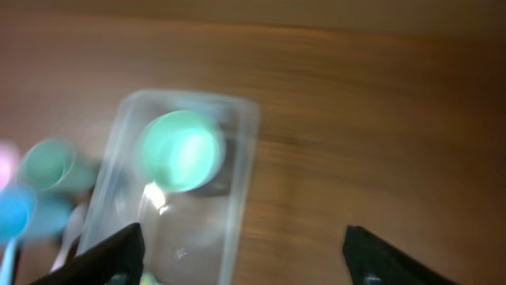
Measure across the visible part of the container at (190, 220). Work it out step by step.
Actual size ≈ 25.4 cm
Opposite edges: (99, 172), (244, 199)
Size in the image = √((244 - 99)² + (199 - 172)²) = 147 px
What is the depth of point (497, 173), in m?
0.375
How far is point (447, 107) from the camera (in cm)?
41.2
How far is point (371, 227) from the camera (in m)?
0.371
